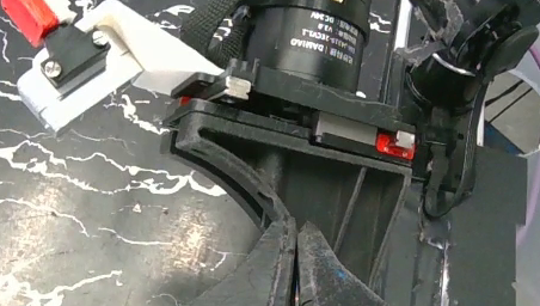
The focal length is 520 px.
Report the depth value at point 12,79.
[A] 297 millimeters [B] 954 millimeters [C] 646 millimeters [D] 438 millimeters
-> [D]
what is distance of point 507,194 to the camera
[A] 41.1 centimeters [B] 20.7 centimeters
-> [A]
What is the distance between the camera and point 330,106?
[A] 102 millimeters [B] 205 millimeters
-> [B]
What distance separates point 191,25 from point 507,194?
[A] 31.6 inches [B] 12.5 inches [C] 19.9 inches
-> [B]
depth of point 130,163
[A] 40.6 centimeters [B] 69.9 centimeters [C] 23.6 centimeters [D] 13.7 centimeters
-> [A]
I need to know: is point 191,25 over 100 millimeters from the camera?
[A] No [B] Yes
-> [B]
